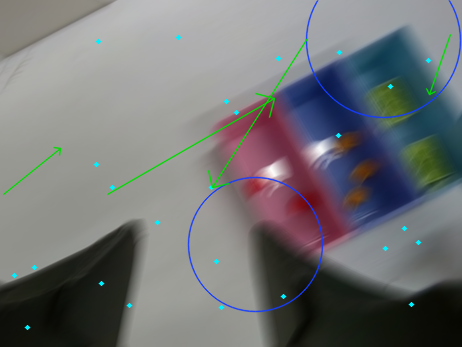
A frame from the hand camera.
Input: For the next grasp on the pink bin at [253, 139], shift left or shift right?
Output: Right.
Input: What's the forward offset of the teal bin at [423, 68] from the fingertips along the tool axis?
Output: Approx. 23.5 centimeters.
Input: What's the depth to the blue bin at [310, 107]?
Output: Approx. 41.1 centimeters.
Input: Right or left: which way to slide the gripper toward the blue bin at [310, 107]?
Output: Right.
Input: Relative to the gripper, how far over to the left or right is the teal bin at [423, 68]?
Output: 23.3 centimeters to the right.
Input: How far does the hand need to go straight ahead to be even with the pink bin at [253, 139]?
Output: Approx. 23.4 centimeters.
